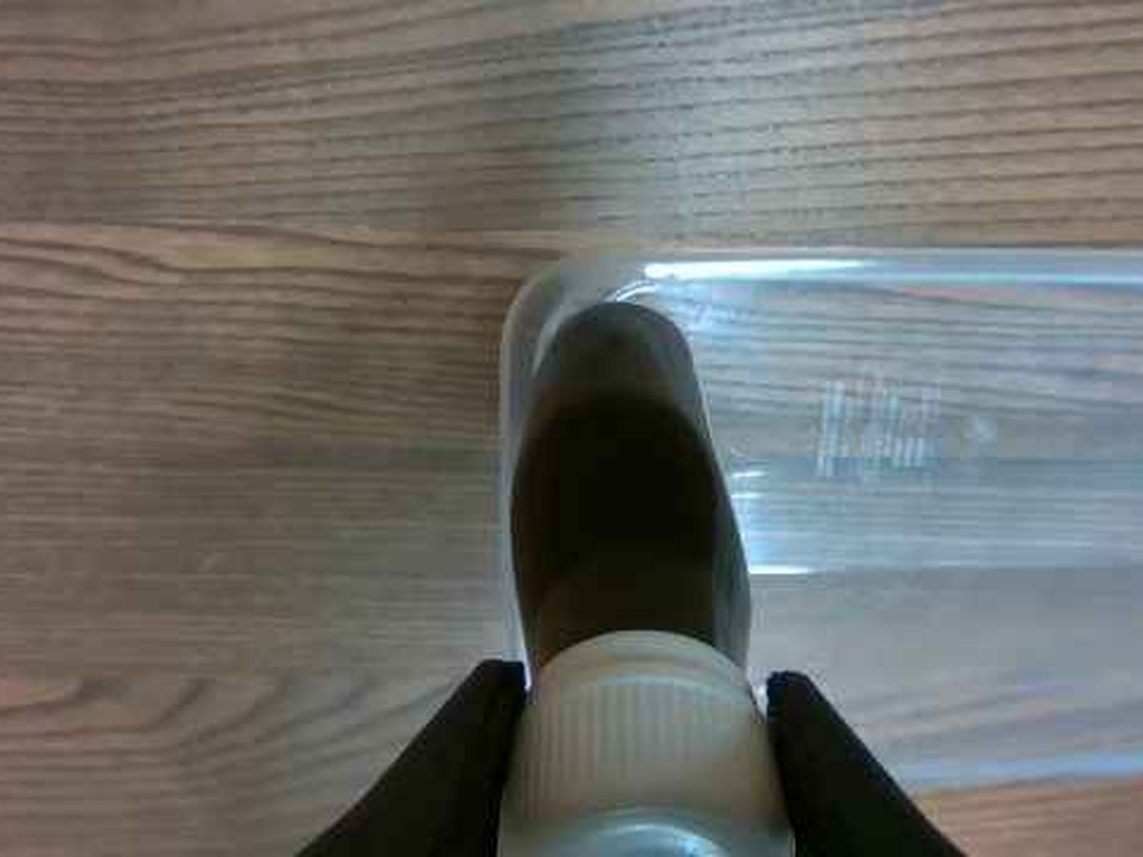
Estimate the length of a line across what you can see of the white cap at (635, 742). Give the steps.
True size ≈ 2.6 cm
Opposite edges: (516, 742), (768, 744)
Size in pixels = √((768 − 516)² + (744 − 742)²) = 252 px
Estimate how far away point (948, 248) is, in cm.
25.9
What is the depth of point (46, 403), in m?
0.248
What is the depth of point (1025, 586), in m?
0.300
